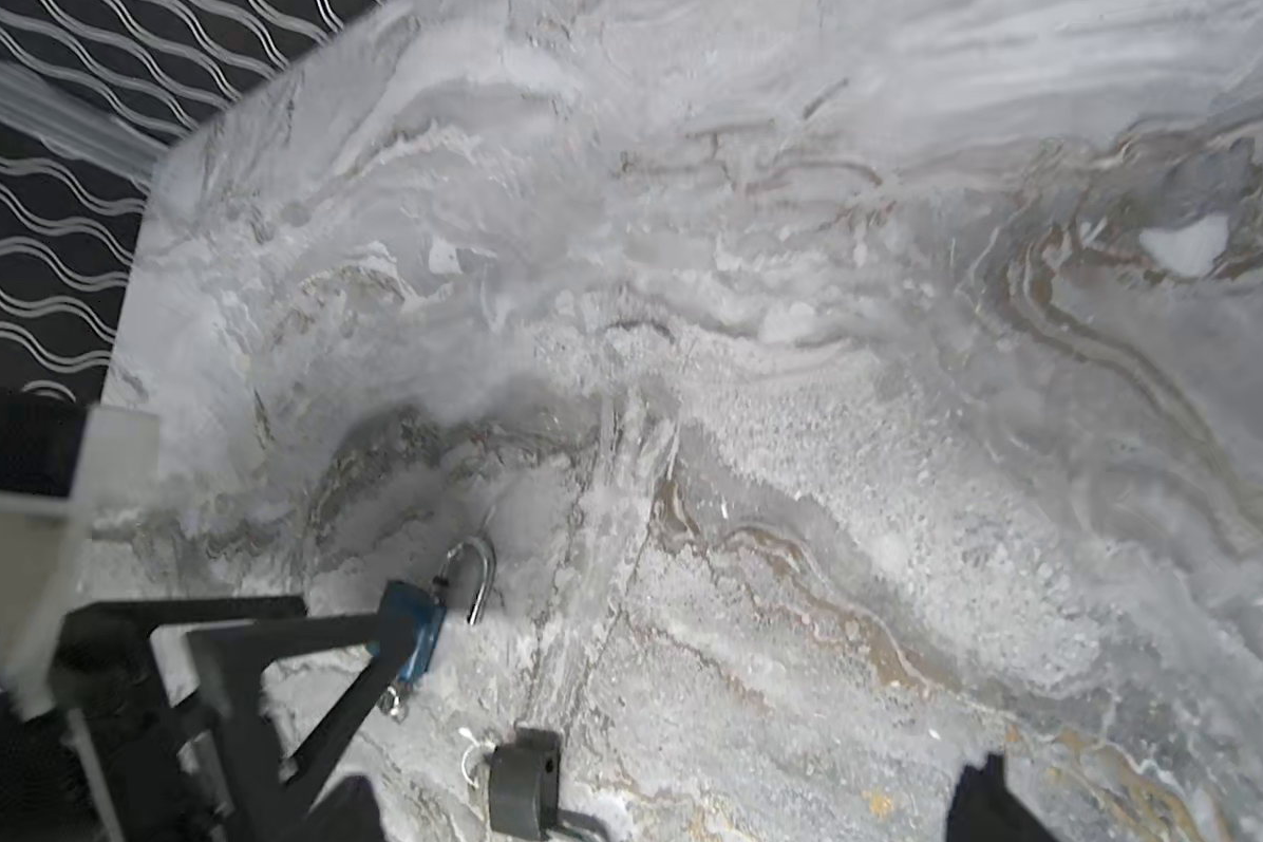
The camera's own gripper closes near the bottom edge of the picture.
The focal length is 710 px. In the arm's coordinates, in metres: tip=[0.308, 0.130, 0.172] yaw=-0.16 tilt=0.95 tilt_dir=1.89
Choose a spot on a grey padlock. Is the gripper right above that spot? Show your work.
Grey padlock: pixel (521, 784)
Where the gripper would land: (937, 733)
Offset right in the picture ≈ -0.163 m
Offset up in the picture ≈ -0.020 m
Picture right, in the arm's axes = (cos(yaw), sin(yaw)) = (cos(-0.16), sin(-0.16)) = (0.987, -0.159)
Picture up, in the arm's axes = (-sin(yaw), cos(yaw)) = (0.159, 0.987)
Move = offset right × picture right + offset up × picture up = -0.163 × (0.987, -0.159) + (-0.020) × (0.159, 0.987) = (-0.164, 0.006) m
Target = tip + move = (0.308, 0.130) + (-0.164, 0.006) = (0.144, 0.136) m
Length of the move = √((-0.164)² + 0.006²) = 0.164 m
Lined up (within 0.02 m)? 0.164 ≥ 0.02, so no
